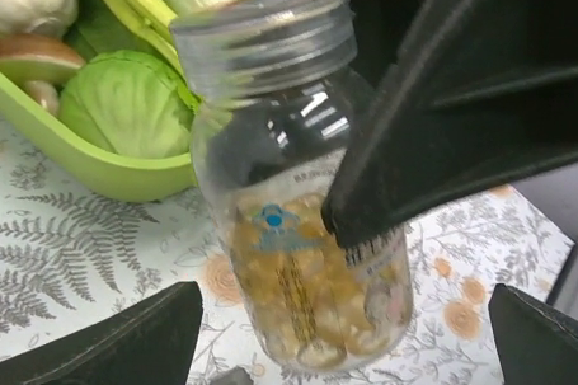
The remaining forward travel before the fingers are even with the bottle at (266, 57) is 0.8 centimeters.
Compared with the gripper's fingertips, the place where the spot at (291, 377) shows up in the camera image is lower.
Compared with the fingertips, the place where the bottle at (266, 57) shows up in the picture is higher.
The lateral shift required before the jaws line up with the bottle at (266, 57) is 1.5 centimeters to the left.
